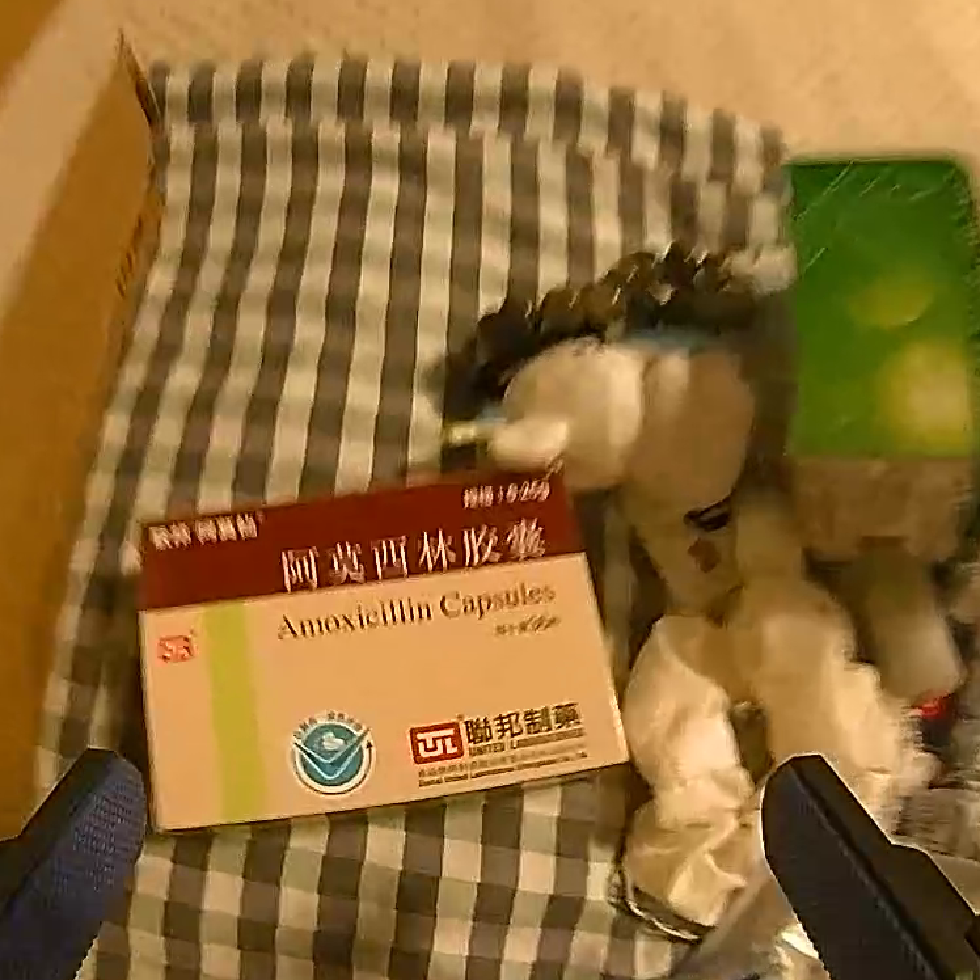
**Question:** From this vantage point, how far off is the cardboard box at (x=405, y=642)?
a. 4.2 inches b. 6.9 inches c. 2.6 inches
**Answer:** b

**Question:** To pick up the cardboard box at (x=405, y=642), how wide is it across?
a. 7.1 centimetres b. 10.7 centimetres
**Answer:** a

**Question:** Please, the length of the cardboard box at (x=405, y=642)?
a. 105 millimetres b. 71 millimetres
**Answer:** a

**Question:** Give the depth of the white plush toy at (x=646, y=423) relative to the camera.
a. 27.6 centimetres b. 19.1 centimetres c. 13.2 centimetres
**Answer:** b

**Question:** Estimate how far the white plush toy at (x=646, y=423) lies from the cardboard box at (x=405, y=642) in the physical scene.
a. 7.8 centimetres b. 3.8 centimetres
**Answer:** a

